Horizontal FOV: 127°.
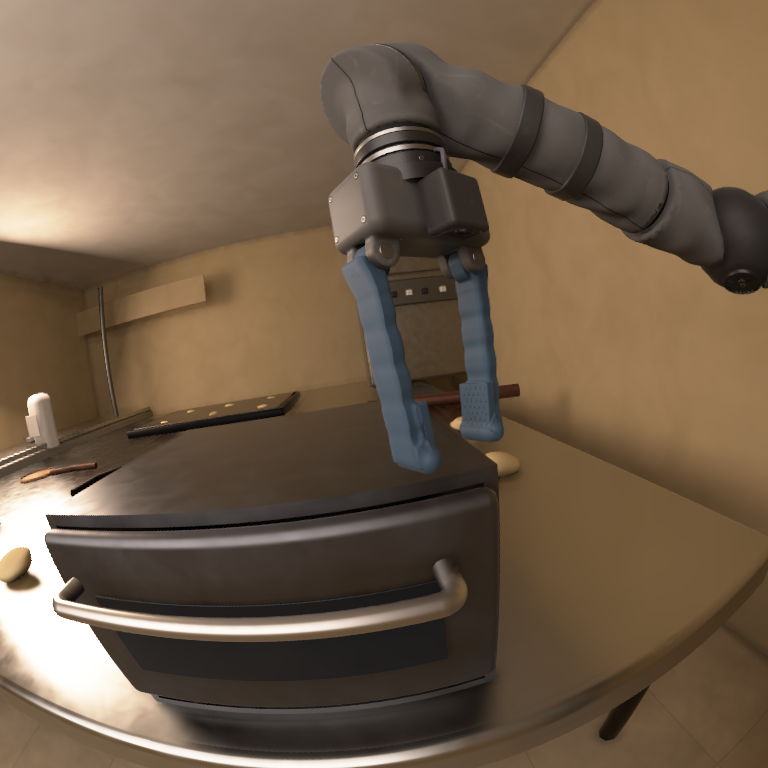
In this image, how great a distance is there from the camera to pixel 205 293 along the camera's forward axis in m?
3.22

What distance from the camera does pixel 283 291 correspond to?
3.56 meters

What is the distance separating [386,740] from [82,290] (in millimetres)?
5129

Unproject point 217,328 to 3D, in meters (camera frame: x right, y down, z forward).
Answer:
(-1.843, -0.614, 3.510)

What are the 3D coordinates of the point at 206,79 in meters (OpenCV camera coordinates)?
(-0.825, -1.415, 1.017)

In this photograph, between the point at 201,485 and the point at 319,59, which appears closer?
the point at 201,485

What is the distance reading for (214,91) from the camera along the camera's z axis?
1.12m

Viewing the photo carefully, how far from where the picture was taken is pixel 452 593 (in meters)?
0.17

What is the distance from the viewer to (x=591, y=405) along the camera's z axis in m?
1.56

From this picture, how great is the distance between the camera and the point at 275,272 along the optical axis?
11.572 feet

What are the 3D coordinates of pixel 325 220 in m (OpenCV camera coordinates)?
(-0.618, -1.726, 3.354)

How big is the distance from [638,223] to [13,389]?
13.645ft

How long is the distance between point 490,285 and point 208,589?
8.807ft

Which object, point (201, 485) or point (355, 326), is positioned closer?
point (201, 485)

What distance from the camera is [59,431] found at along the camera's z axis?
2.33 meters

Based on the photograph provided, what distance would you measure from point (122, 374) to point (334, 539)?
4.49m

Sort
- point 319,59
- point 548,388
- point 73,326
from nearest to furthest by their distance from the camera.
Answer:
point 319,59, point 548,388, point 73,326

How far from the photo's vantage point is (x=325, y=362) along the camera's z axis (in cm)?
369.4

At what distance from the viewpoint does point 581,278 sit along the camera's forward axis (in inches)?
57.88

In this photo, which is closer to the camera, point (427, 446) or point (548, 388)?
point (427, 446)

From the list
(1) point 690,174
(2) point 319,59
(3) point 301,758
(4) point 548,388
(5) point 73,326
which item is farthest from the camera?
(5) point 73,326

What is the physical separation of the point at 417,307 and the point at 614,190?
2815mm

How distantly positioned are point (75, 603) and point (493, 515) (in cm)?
32.0
